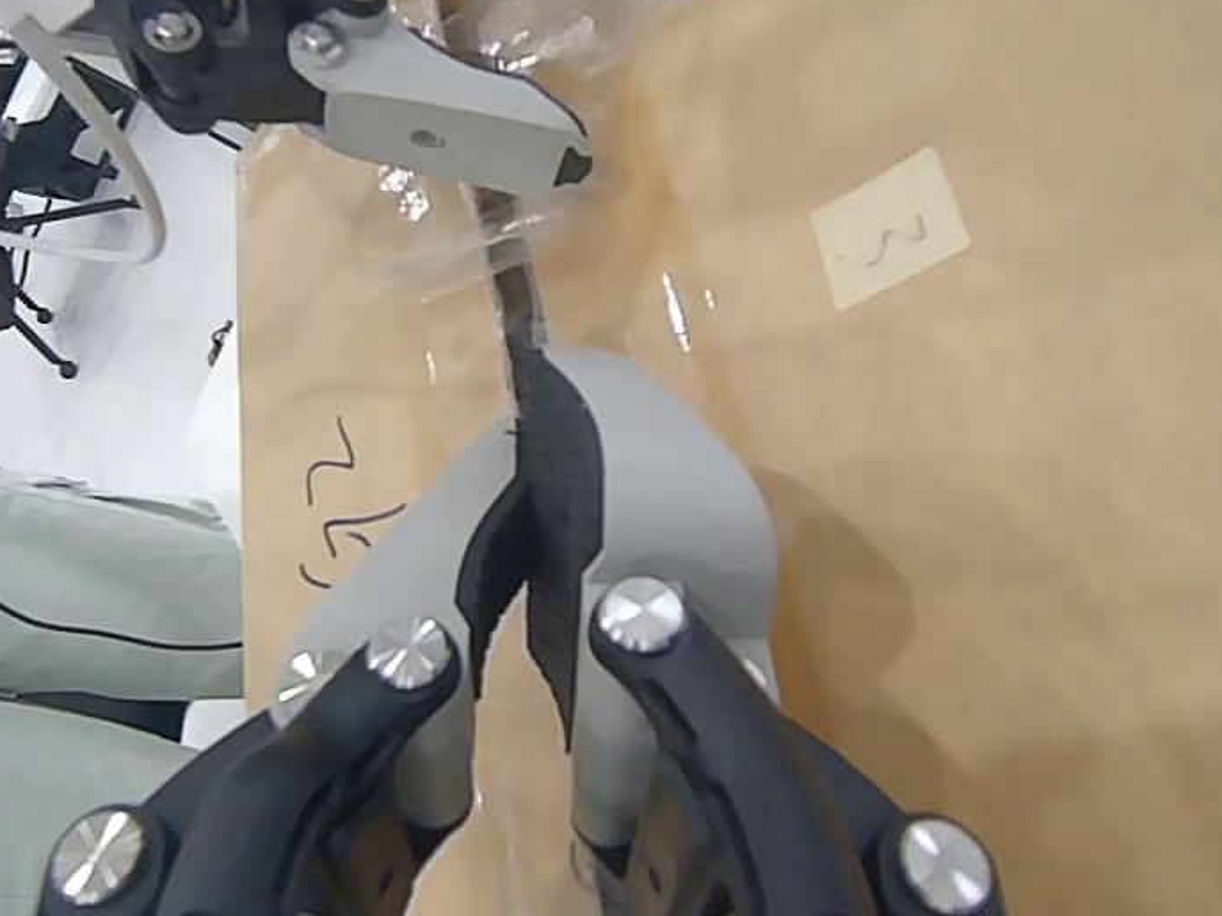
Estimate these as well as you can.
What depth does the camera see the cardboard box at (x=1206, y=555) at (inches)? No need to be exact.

~4 in

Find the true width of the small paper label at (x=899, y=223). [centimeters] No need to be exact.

~2 cm

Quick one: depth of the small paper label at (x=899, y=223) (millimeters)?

~122 mm

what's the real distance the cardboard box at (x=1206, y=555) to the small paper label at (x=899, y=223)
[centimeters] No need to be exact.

~6 cm

